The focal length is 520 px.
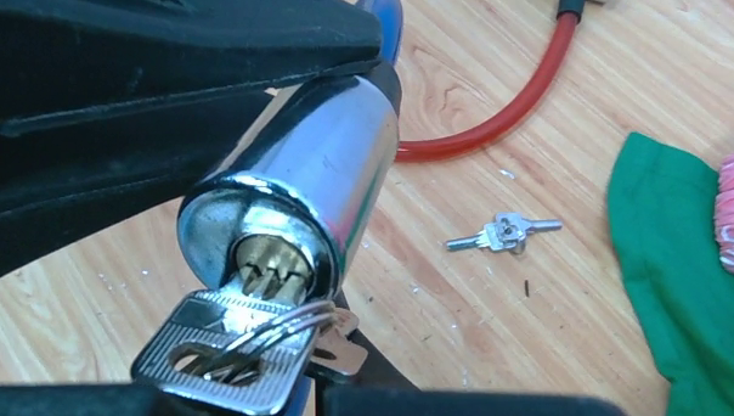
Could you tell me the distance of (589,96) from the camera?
0.370m

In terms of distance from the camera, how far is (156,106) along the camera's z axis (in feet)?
0.235

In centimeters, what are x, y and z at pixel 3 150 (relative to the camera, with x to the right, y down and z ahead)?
(-4.9, -0.8, 6.6)

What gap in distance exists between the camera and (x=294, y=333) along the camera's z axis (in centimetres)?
6.1

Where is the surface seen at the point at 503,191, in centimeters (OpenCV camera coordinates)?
(8.5, -1.0, 33.6)

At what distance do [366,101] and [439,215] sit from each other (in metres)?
0.238

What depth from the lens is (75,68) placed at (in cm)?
5.9

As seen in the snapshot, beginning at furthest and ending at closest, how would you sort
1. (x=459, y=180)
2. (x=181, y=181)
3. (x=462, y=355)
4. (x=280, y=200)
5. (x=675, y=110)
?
1. (x=675, y=110)
2. (x=459, y=180)
3. (x=462, y=355)
4. (x=181, y=181)
5. (x=280, y=200)

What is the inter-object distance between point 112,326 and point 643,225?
12.47 inches

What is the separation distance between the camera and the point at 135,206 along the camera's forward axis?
84 millimetres

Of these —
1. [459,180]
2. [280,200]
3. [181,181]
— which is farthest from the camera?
[459,180]

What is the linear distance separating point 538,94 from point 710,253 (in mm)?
141

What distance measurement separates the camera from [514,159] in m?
0.346

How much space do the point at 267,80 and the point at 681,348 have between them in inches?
11.82

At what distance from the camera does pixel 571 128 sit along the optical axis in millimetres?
359

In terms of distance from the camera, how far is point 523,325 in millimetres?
302

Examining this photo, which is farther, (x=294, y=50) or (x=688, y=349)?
(x=688, y=349)

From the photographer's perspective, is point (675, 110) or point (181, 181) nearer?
point (181, 181)

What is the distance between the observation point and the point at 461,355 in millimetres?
293

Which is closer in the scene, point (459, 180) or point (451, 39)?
point (459, 180)

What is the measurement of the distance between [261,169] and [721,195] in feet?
1.138

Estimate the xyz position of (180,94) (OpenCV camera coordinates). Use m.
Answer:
(-0.027, -0.016, 0.073)

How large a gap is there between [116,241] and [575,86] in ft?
1.045
